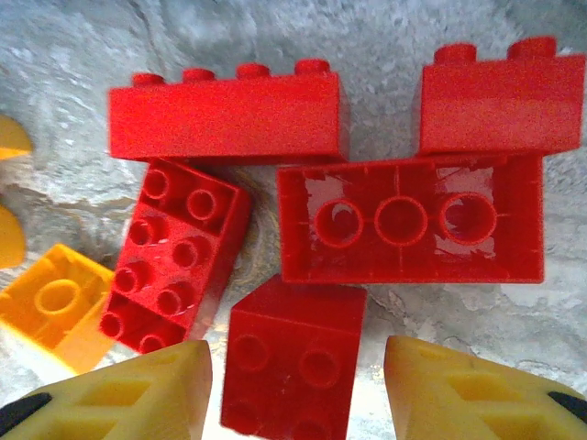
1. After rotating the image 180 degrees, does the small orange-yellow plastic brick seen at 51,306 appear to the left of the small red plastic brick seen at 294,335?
No.
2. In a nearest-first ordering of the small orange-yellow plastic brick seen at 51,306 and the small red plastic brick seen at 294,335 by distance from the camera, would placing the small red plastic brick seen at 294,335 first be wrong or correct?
Correct.
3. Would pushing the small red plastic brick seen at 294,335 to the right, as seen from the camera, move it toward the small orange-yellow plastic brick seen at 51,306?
No.
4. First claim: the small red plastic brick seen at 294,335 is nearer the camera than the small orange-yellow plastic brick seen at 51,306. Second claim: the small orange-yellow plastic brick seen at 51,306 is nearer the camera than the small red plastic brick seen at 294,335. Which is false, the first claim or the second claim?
The second claim.
